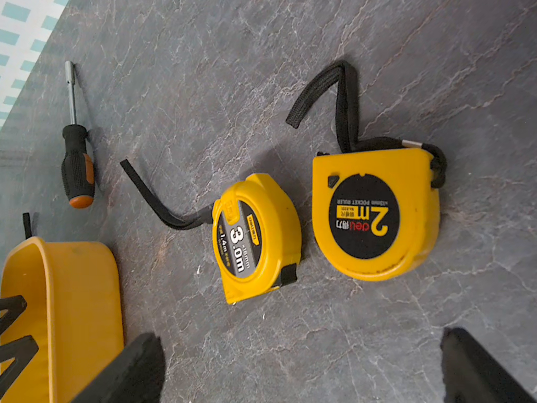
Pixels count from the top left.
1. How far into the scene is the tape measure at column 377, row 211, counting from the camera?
153 mm
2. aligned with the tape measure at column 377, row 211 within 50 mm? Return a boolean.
true
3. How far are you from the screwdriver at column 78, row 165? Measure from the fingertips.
383 mm
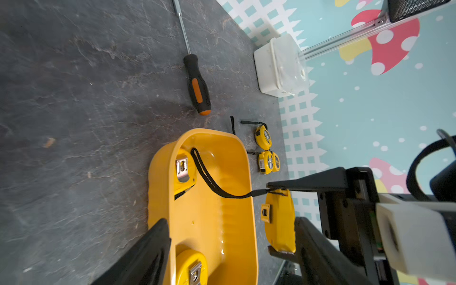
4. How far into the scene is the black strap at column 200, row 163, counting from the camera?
243 mm
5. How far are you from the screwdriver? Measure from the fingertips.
215 mm
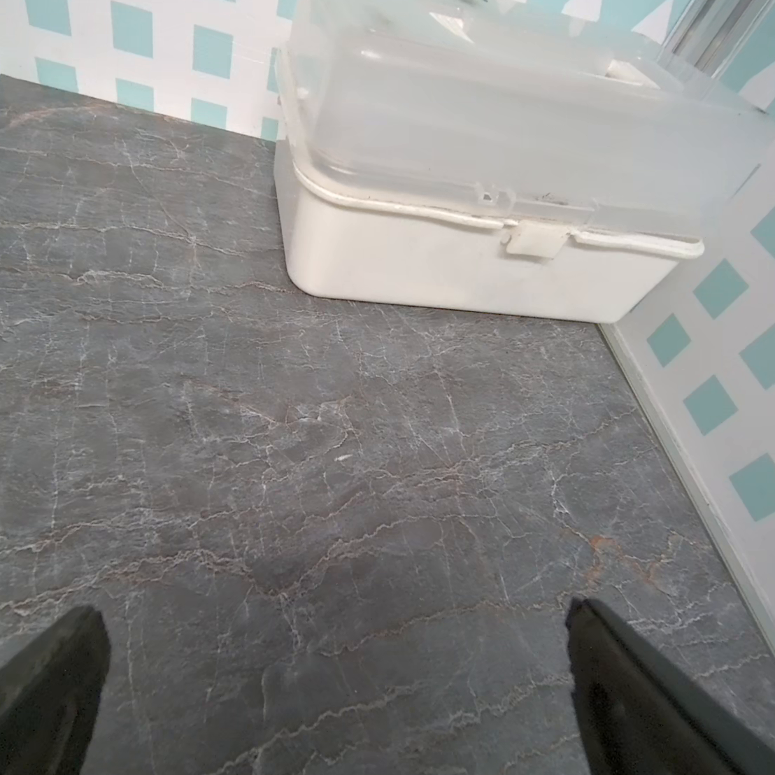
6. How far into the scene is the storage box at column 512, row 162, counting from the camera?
238 mm
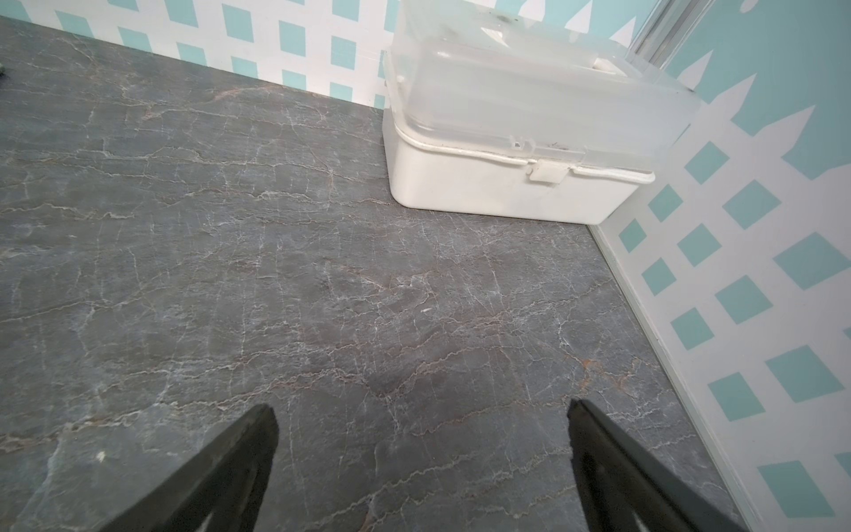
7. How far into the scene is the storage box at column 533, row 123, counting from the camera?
238 mm
